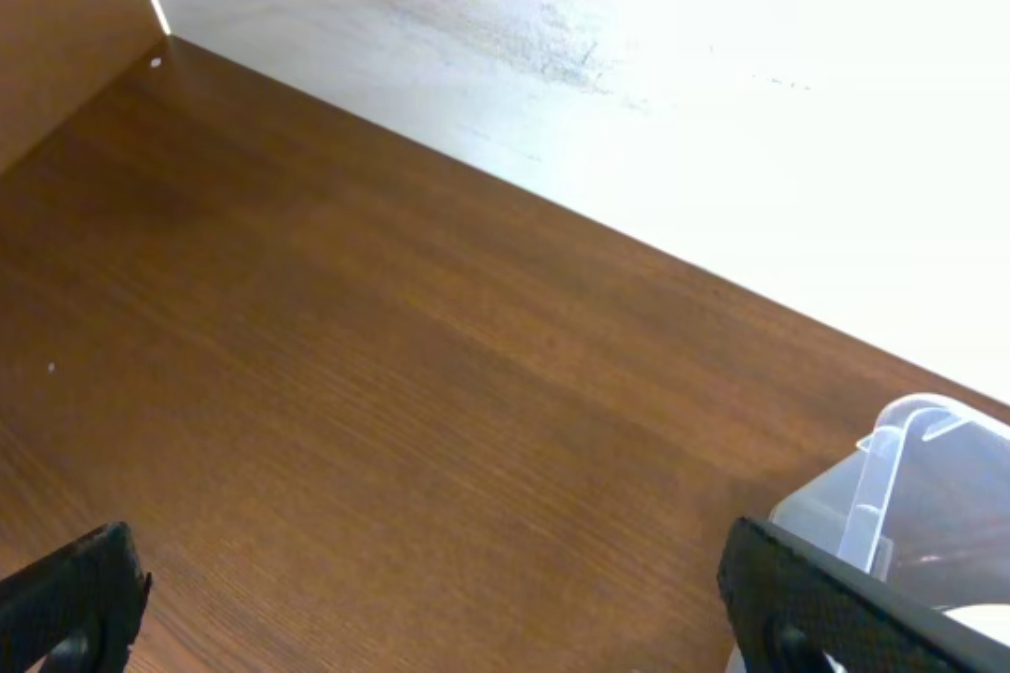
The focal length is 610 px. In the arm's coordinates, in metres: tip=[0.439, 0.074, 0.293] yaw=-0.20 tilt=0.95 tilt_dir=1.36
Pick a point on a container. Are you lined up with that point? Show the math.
Container: pixel (917, 511)
Where the gripper would land if it went straight down: (424, 633)
Gap right in the picture ≈ 0.292 m
Gap up in the picture ≈ 0.066 m
Picture right, in the arm's axes = (cos(yaw), sin(yaw)) = (cos(-0.20), sin(-0.20)) = (0.980, -0.199)
Picture up, in the arm's axes = (-sin(yaw), cos(yaw)) = (0.199, 0.980)
Move = gap right × picture right + gap up × picture up = 0.292 × (0.980, -0.199) + 0.066 × (0.199, 0.980) = (0.299, 0.007) m
Goal = tip + move = (0.439, 0.074) + (0.299, 0.007) = (0.738, 0.081) m
Distance to move = √(0.299² + 0.007²) = 0.299 m
Lined up (within 0.02 m)? 0.299 ≥ 0.02, so no
